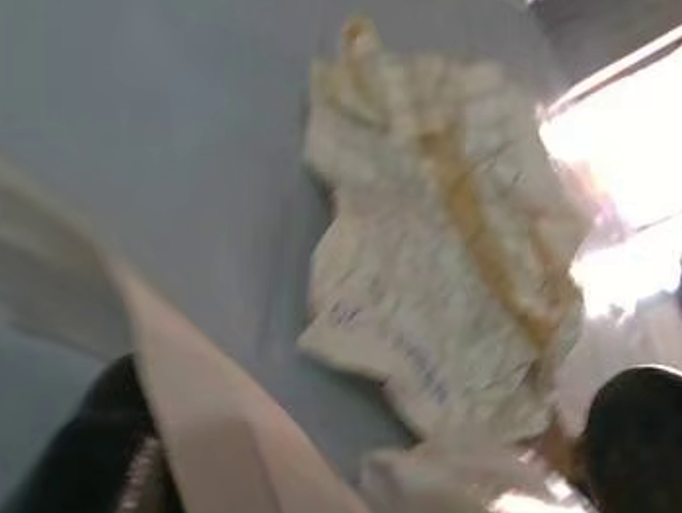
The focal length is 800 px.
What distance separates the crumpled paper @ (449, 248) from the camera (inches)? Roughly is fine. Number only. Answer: 9
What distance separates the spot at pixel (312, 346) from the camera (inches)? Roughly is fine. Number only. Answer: 7
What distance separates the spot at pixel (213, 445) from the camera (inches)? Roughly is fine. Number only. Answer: 3
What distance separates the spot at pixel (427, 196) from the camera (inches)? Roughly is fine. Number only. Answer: 10
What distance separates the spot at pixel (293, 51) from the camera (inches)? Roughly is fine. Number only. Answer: 10
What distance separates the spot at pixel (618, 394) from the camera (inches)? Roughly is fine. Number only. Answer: 4
